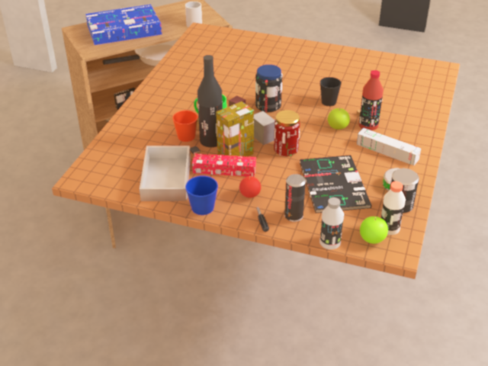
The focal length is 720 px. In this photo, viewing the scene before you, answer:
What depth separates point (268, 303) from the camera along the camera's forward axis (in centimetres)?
288.4

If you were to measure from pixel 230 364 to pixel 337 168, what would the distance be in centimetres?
93.4

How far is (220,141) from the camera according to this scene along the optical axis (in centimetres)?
217.0

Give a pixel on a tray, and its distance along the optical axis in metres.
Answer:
(165, 174), 2.152 metres

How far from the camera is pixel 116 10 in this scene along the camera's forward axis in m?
3.117

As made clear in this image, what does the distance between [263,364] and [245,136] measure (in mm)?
949

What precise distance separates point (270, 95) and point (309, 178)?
1.258 feet

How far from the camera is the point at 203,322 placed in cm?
280.7

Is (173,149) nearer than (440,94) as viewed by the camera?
Yes

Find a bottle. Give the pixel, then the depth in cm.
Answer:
(332, 225), 185.2 cm

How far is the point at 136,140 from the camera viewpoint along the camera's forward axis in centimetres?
229.0

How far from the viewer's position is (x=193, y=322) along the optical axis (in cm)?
281.0

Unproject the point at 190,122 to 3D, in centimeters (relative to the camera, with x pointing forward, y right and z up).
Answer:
(230.4, -17.3, 19.5)

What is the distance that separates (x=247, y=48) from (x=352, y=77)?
436mm

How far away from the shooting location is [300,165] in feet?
7.174

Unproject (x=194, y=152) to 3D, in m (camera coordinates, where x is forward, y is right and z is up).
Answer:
(2.229, -0.153, 0.096)

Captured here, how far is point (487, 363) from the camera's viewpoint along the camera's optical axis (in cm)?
265.4

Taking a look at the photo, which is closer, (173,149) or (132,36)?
(173,149)

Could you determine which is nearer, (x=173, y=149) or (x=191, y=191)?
(x=191, y=191)
